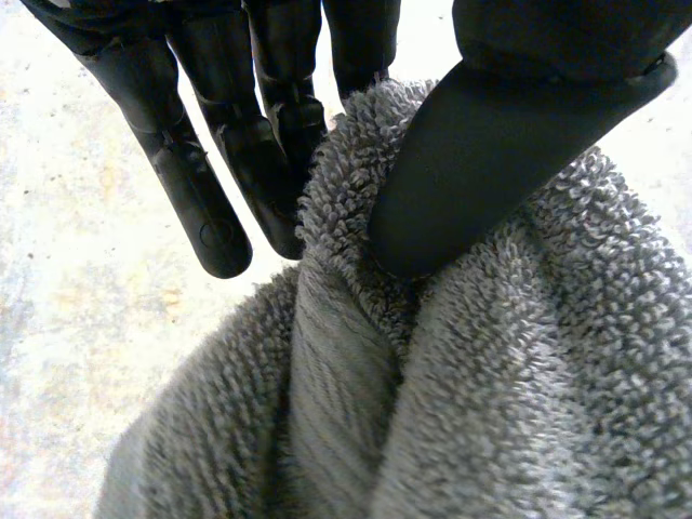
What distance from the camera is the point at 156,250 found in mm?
649

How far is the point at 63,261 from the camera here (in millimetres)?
616

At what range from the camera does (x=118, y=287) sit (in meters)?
0.632

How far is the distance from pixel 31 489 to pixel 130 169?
18.75 inches

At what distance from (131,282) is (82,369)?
5.54 inches

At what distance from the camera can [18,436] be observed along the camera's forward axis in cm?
58.9

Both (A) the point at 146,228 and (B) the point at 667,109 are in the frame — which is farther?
(B) the point at 667,109

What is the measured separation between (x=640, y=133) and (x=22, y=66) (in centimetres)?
102.6

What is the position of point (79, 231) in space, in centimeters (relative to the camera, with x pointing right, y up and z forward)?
(-39.7, 4.6, 62.4)

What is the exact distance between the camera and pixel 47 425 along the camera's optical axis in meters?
0.598

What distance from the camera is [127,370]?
0.627 m

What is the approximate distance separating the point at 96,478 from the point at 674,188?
107.5 centimetres

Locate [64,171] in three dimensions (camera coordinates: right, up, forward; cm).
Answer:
(-42.0, 13.6, 62.4)

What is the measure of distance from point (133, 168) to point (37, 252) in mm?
182

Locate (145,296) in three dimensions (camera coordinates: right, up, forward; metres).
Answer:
(-0.306, -0.051, 0.641)

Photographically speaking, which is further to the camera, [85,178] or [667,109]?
[667,109]

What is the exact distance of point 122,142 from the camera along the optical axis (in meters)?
0.647

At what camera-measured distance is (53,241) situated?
61.5 centimetres

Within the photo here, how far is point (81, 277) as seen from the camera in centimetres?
62.1

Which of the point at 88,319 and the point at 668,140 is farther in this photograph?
the point at 668,140

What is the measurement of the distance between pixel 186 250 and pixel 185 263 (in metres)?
0.020
